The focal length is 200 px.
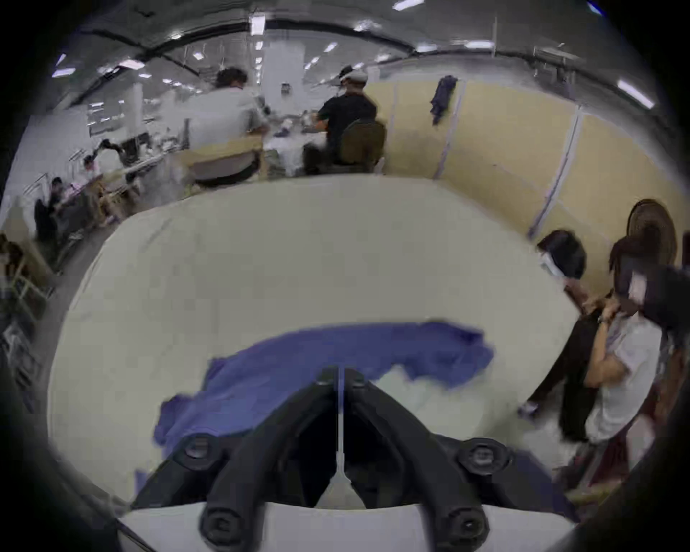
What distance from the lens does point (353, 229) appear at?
60.7 cm

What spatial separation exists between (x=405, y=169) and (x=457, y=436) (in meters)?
2.32

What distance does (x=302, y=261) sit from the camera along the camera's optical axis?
486mm

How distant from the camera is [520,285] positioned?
49.8 centimetres

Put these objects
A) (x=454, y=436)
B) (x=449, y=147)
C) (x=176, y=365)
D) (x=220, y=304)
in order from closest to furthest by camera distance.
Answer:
1. (x=454, y=436)
2. (x=176, y=365)
3. (x=220, y=304)
4. (x=449, y=147)

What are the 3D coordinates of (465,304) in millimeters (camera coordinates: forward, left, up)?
(430, -287, -66)

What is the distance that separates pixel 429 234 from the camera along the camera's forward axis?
63.3 cm

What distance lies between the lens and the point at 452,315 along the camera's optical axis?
404mm

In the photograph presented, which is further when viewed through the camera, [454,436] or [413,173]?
[413,173]

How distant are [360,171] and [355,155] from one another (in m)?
0.17

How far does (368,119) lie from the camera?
46.25 inches

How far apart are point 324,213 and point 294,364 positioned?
50.7cm

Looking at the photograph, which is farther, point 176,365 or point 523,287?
point 523,287

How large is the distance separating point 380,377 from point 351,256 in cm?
30.5

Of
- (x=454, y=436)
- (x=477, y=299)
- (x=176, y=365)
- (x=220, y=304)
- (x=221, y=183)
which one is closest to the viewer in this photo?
(x=454, y=436)

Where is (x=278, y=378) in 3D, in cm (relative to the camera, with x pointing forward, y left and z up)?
(28.8, 10.6, -16.1)

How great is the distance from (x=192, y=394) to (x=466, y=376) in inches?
18.83

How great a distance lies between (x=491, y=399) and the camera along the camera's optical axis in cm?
26.9

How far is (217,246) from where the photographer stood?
1.663 feet

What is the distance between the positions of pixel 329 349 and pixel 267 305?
0.507 feet

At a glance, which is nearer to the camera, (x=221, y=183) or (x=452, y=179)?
(x=221, y=183)

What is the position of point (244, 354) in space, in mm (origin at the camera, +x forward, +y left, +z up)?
(308, 174, -134)

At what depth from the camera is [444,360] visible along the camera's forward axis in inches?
12.61
